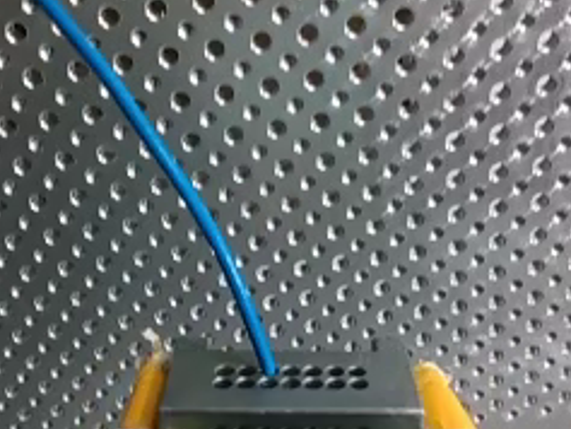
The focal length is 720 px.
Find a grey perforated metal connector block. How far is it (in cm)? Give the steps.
Position in the image: (338, 406)
Endpoints: (165, 400), (418, 400)
Size in pixels = 418 − 165 = 253 px
Actual size ≈ 3.9 cm
Depth = focal length × actual size / size in pixels = 720 × 3.9 / 253 = 11.1 cm
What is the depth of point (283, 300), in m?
0.39
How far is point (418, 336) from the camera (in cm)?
40.8
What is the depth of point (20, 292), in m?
0.39
